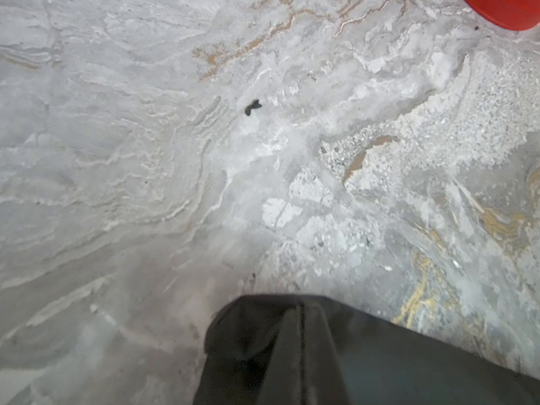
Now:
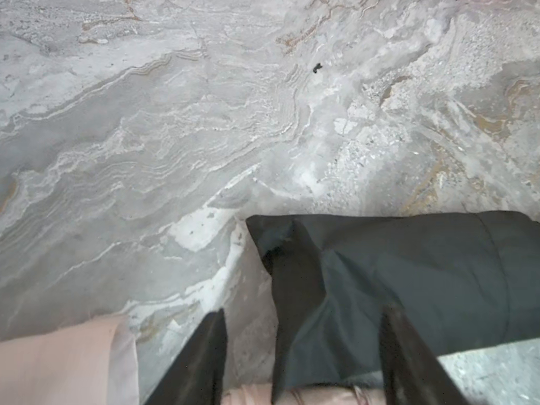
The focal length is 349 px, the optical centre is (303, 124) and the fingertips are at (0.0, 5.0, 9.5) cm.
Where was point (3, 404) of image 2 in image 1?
out of view
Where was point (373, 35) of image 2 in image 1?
[350, 65]
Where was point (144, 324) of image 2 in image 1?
out of view
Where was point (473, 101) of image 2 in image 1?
[483, 186]
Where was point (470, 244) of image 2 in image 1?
out of view
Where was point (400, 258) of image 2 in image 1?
out of view
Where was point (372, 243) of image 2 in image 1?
out of view
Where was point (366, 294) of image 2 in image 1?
out of view
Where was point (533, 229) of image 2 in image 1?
out of view
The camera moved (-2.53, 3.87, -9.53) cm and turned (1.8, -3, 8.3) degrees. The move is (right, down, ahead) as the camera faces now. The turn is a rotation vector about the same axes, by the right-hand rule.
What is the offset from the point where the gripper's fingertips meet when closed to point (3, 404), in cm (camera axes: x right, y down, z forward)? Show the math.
Match in image 1: out of view, so can't triangulate
Depth by eye ≈ 12.5 cm
Right of the camera ≈ -10.8 cm
Down from the camera ≈ 9.4 cm
From the fingertips = (right, down, depth) - fingertips = (-10.8, 9.4, 12.5) - (0.0, 5.0, 9.5) = (-10.8, 4.4, 3.0) cm
Between the fingers? no
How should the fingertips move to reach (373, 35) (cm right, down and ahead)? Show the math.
Match in image 1: (350, 65)
Lens distortion: small, but non-square pixels can throw off triangulation
Depth by eye ≈ 27.7 cm
Right of the camera ≈ 5.5 cm
Down from the camera ≈ -6.6 cm
From the fingertips = (right, down, depth) - fingertips = (5.5, -6.6, 27.7) - (0.0, 5.0, 9.5) = (5.5, -11.6, 18.2) cm
Between the fingers? no
